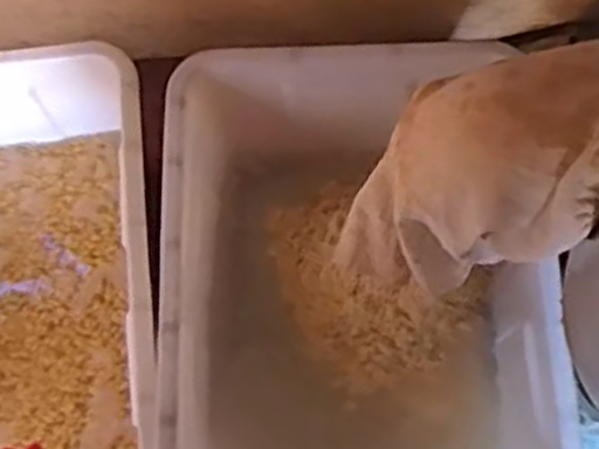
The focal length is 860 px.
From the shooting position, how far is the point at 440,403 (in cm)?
107.7

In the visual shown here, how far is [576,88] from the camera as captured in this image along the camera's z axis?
625mm

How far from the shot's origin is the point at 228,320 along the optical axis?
1.153 meters

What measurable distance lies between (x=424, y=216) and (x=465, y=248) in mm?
45

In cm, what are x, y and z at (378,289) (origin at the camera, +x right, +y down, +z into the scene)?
(9.8, 7.9, 106.5)

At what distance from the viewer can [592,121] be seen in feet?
2.020

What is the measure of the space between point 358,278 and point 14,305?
446 mm

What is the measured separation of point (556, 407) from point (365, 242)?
25.9 cm

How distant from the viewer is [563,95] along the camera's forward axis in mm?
627

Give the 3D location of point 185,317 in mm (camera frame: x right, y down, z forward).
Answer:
(-127, 103, 969)

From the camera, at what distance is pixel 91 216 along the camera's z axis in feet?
3.813

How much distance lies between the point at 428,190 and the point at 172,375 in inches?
14.58

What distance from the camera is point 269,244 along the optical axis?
1160 millimetres

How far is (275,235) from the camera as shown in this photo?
1.158 meters

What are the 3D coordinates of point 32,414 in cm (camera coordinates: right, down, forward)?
(-32.9, 23.4, 108.1)

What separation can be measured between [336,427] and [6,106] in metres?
0.594

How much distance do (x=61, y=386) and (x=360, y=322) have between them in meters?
0.383

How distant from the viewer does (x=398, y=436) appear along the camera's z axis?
1.071 meters
